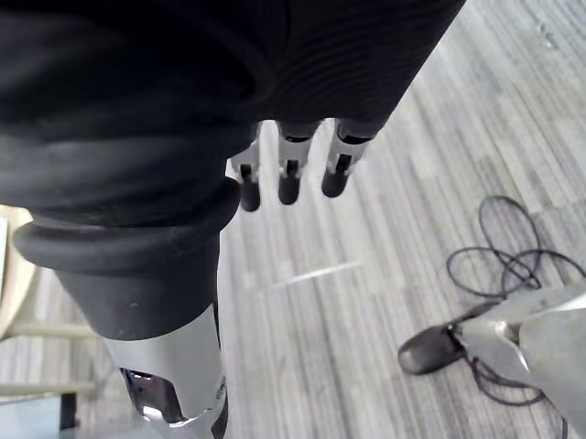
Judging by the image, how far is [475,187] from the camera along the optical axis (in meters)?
0.614

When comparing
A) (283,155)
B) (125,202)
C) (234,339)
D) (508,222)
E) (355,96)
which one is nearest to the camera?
(125,202)

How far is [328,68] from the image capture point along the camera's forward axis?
0.064 metres

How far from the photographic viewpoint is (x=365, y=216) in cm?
68.3

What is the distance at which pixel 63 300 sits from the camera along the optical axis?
3.170 ft

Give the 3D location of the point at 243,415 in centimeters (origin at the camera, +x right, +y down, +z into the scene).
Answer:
(-10.5, 46.0, 67.9)

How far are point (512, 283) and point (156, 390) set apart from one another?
67.6 centimetres

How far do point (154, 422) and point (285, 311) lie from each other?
64.7 cm

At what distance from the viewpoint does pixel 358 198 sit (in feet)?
2.302

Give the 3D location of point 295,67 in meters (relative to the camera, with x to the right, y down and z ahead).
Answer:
(0.002, -0.036, 0.061)

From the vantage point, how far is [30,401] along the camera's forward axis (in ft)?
2.635

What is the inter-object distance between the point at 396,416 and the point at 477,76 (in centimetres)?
80.5

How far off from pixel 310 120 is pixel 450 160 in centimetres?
69.0

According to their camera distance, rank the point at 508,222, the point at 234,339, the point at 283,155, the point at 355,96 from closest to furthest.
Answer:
the point at 355,96 < the point at 283,155 < the point at 508,222 < the point at 234,339

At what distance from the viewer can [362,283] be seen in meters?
0.646

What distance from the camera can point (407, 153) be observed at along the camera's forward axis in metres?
0.688

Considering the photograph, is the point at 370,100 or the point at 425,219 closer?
the point at 370,100

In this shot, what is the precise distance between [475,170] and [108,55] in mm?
750

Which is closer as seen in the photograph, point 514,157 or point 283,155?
point 283,155

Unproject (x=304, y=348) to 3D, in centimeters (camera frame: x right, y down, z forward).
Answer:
(4.4, 28.5, 65.7)

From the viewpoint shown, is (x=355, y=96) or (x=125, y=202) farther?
(x=355, y=96)

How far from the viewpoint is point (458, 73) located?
0.698 metres
